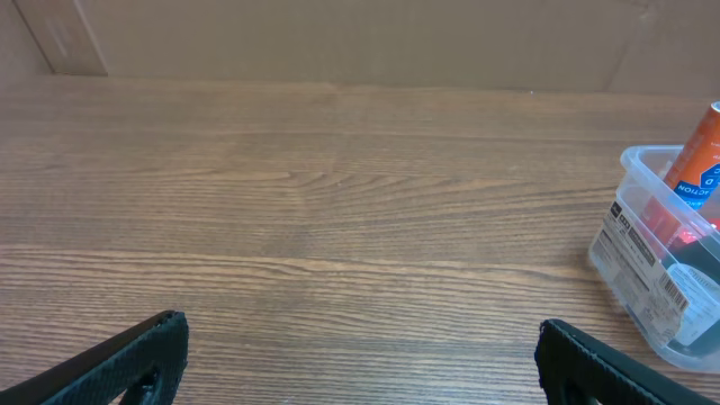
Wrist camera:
In the gripper's forward direction, the gap from the tips to the container located at (658, 269) measures 12.0 centimetres.
In the left-right direction, the container located at (658, 269) is displaced from the claw by 19.3 centimetres right.
